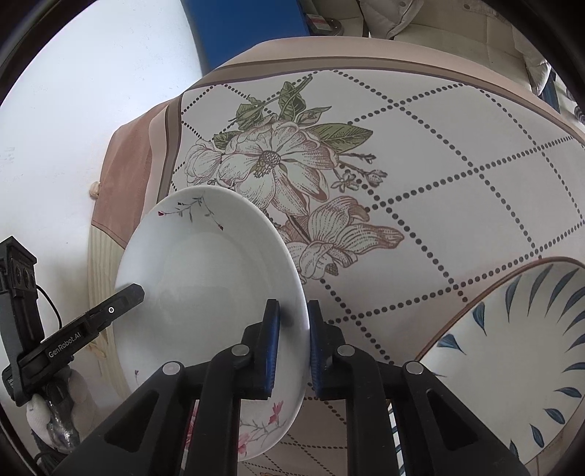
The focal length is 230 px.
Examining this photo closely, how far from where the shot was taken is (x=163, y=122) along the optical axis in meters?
0.201

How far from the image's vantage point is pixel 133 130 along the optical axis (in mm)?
272

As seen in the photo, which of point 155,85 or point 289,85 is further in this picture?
point 155,85

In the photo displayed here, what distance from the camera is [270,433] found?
9.0 centimetres

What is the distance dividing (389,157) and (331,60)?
0.095m

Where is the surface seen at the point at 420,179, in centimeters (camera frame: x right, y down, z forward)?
(7.2, -3.8, 10.6)

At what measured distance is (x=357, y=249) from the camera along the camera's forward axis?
124mm

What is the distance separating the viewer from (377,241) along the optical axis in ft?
0.390

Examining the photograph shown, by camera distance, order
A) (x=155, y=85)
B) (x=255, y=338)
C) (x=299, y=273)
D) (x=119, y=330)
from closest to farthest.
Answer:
(x=255, y=338), (x=299, y=273), (x=119, y=330), (x=155, y=85)

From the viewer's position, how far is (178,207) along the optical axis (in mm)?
161

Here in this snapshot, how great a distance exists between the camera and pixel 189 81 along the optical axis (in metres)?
0.464

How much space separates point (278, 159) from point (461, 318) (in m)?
0.154

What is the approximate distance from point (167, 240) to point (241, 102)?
0.447 ft

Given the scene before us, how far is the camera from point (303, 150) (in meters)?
0.139

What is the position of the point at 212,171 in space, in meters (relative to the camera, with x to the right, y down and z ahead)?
(-0.067, -0.066, 0.177)

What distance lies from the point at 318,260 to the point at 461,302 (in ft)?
0.294

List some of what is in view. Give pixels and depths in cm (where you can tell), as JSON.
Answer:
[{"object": "large printed flower", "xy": [274, 164], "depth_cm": 14.9}, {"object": "blue-leaf bowl", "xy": [529, 347]}, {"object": "tablecloth", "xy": [438, 154], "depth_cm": 10.0}]

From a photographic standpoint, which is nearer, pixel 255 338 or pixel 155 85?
pixel 255 338
